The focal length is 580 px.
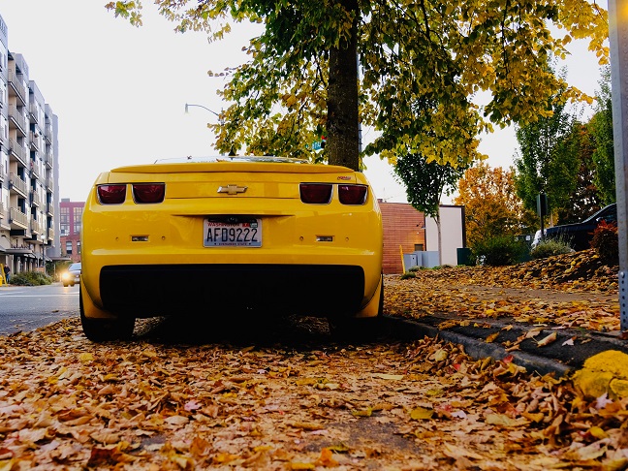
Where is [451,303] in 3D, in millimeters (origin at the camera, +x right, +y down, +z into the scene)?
(1481, 737, 6297)

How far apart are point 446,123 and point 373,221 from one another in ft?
17.8

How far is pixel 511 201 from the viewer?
138 feet

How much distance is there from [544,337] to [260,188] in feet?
6.69

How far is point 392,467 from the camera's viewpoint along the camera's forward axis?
6.52ft

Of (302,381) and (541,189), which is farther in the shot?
(541,189)

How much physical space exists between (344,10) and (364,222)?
123 inches

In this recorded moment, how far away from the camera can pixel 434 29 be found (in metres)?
8.78

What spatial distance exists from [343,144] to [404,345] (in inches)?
131

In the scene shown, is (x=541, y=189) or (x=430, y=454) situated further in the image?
(x=541, y=189)

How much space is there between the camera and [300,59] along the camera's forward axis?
7.38 metres

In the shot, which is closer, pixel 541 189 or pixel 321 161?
pixel 321 161

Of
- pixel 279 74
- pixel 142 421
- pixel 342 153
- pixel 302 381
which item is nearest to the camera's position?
pixel 142 421

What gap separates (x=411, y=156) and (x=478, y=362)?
22924 mm

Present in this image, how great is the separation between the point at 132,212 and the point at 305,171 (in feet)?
3.99

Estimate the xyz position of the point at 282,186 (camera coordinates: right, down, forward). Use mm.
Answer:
(-219, -340, 4060)

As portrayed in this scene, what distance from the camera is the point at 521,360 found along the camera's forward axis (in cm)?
299

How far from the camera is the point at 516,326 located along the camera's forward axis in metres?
3.76

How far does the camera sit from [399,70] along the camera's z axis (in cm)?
889

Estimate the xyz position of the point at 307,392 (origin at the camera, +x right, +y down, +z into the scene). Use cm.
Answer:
(-3, 82, 305)

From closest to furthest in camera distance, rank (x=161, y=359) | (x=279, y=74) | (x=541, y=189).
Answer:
(x=161, y=359)
(x=279, y=74)
(x=541, y=189)

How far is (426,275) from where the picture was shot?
15.5m

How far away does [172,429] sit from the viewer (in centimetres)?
240
